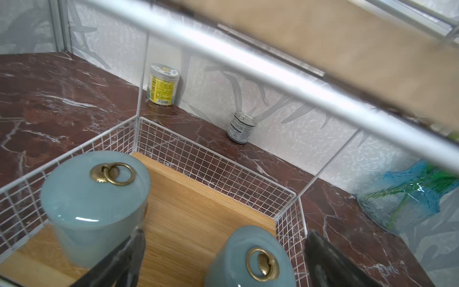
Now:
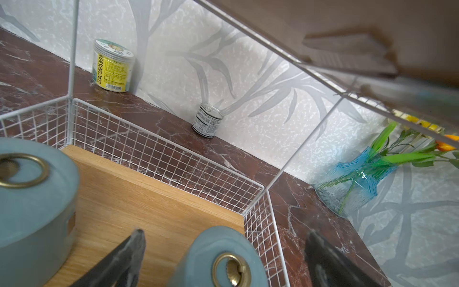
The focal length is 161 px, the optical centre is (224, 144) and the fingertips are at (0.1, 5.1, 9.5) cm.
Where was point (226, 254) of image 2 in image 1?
[258, 248]
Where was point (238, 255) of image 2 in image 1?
[268, 251]
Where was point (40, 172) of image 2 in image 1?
[130, 176]
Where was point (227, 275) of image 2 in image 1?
[258, 265]
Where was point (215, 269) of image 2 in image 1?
[248, 260]
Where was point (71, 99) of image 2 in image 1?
[138, 118]
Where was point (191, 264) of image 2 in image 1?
[228, 255]
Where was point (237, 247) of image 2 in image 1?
[268, 245]
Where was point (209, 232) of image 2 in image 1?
[243, 230]
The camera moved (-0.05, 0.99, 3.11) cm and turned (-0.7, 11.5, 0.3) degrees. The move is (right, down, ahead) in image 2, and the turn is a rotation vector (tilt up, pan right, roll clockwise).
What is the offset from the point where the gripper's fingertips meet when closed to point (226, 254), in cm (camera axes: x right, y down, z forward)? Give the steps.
In image 1: (258, 248)
Lens distortion: small
Without the rotation = (258, 248) rotated by (0.7, -11.5, -0.3) degrees = (226, 243)
Parallax in y = 243 - 254 = -11 px
Pixels from centre = 243 - 144 = 99 px
Depth = (focal length * move down - pixels from centre * move ahead) / parallax = (161 * 0.99 - 99 * 3.11) / (-11) = (159.39 - 307.89) / (-11) = -148.5 / (-11) = 13.5 cm
Right of the camera: about 0.2 cm
Down from the camera: about 8.5 cm
Offset = (right, down, depth) - fingertips = (0.2, 8.5, 13.5) - (0.1, 5.1, 9.5) = (0.1, 3.4, 4.0) cm
Between the fingers? no
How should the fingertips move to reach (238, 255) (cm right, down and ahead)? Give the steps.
In image 1: (268, 251)
Lens distortion: small, but non-square pixels can throw off triangulation
Estimated depth: about 13.4 cm
Right of the camera: about 1.2 cm
Down from the camera: about 8.5 cm
Offset = (right, down, depth) - fingertips = (1.2, 8.5, 13.4) - (0.1, 5.1, 9.5) = (1.1, 3.4, 3.9) cm
Between the fingers? no
